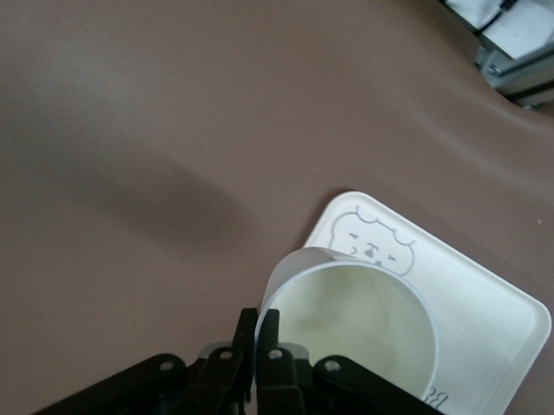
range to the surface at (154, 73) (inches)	13.4
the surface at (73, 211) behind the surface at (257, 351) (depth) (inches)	8.3
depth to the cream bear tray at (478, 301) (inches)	15.3
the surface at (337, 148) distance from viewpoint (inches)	14.3
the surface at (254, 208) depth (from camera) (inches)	14.1
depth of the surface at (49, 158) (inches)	13.1
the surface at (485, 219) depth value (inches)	15.2
